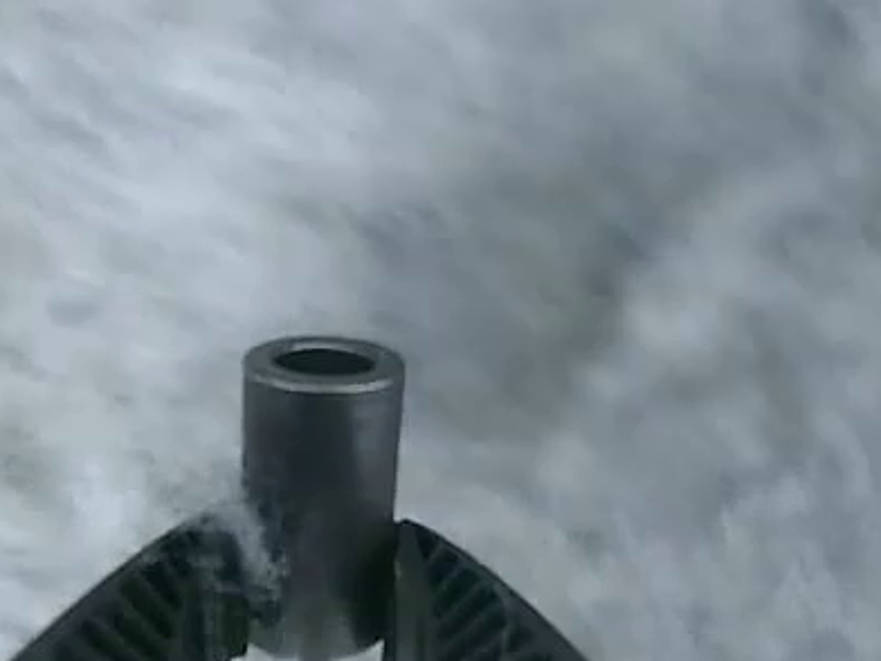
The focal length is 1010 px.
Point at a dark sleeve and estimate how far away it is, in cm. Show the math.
Pixel: (324, 453)
Endpoints: (317, 660), (324, 338)
Apparent span = sqrt((324 - 317)**2 + (660 - 338)**2) = 322 px
Real span ~ 3.8 cm
Distance from the camera = focal length * real span / apparent span = 1010 * 3.8 / 322 = 11.9 cm
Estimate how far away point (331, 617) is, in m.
0.118
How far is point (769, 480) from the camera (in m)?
0.155
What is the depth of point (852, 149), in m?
0.142
